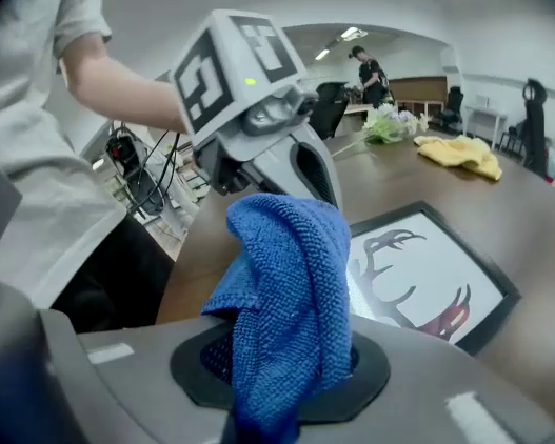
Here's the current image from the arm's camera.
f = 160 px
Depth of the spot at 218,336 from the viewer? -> Around 6.2 centimeters
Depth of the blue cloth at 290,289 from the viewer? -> Around 7.0 centimeters
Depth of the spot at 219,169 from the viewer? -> Around 11.6 centimeters
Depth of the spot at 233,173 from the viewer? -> Around 13.2 centimeters
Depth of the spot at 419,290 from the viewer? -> Around 9.0 centimeters
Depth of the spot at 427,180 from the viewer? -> Around 19.7 centimeters
